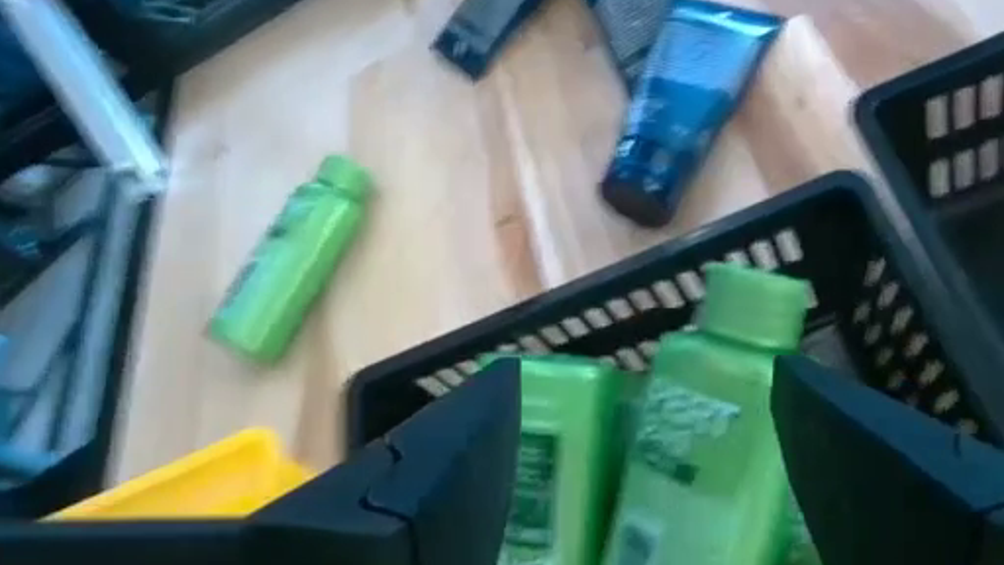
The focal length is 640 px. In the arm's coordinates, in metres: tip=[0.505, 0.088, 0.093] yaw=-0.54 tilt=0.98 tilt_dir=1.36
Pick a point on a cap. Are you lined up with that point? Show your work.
Cap: at (752, 310)
Spot straight below the gripper: (714, 430)
Gap right in the picture ≈ 0.013 m
Gap up in the picture ≈ 0.024 m
Picture right, in the arm's axes = (cos(yaw), sin(yaw)) = (cos(-0.54), sin(-0.54)) = (0.858, -0.514)
Picture up, in the arm's axes = (-sin(yaw), cos(yaw)) = (0.514, 0.858)
Move = gap right * picture right + gap up * picture up = 0.013 * (0.858, -0.514) + 0.024 * (0.514, 0.858) = (0.023, 0.014) m
New position = tip + move = (0.505, 0.088) + (0.023, 0.014) = (0.528, 0.102) m
Distance to move = sqrt(0.023^2 + 0.014^2) = 0.027 m
Lined up (within 0.02 m)? 0.027 >= 0.02, so no
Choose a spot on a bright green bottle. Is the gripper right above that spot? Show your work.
Bright green bottle: at (277, 287)
Spot straight below the gripper: (714, 430)
Gap right in the picture ≈ -0.187 m
Gap up in the picture ≈ 0.091 m
Picture right, in the arm's axes = (cos(yaw), sin(yaw)) = (cos(-0.54), sin(-0.54)) = (0.858, -0.514)
Picture up, in the arm's axes = (-sin(yaw), cos(yaw)) = (0.514, 0.858)
Move = gap right * picture right + gap up * picture up = -0.187 * (0.858, -0.514) + 0.091 * (0.514, 0.858) = (-0.114, 0.174) m
New position = tip + move = (0.505, 0.088) + (-0.114, 0.174) = (0.391, 0.262) m
Distance to move = sqrt((-0.114)^2 + 0.174^2) = 0.208 m
Lined up (within 0.02 m)? 0.208 >= 0.02, so no
